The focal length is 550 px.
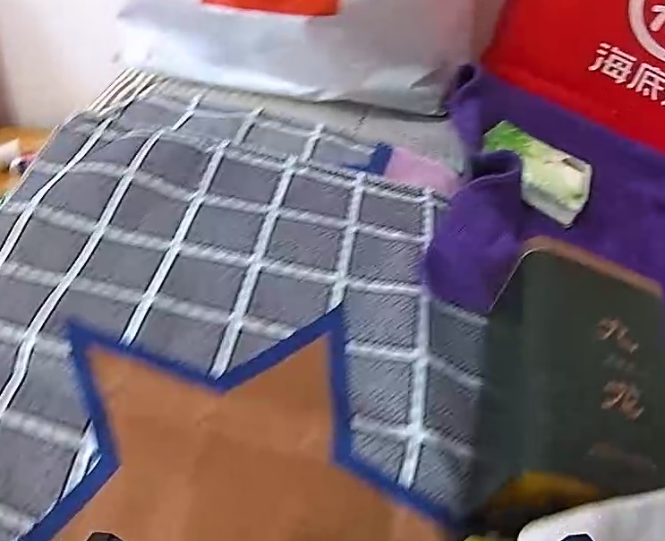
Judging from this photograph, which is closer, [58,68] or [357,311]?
[357,311]

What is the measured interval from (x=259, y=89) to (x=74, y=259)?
0.610 ft

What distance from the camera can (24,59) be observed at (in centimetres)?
55.7

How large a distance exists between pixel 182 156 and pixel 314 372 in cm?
16.1

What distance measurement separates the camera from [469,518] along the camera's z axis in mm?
198

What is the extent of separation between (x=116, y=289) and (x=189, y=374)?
60 mm

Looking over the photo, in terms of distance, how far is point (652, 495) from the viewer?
0.155 metres

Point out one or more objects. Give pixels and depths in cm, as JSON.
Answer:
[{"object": "green tissue pack", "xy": [542, 175], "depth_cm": 33.4}, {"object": "dark green book", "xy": [583, 374], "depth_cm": 18.8}, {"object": "glove", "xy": [664, 527], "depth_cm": 15.3}, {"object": "grey checked bedcover", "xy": [190, 232], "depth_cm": 28.2}]

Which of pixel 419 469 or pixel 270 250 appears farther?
pixel 270 250

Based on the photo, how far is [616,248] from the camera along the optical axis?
336mm

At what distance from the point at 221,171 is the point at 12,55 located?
1.478ft

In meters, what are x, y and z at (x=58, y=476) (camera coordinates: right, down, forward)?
(-0.107, 0.074, 0.182)

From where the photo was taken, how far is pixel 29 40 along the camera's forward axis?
53.9 centimetres

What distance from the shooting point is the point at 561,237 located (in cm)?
33.2

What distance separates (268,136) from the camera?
0.344 meters

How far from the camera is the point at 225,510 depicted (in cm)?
18.8

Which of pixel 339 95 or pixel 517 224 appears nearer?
pixel 517 224

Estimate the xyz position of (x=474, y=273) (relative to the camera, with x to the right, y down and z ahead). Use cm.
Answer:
(6.8, 0.0, 25.9)
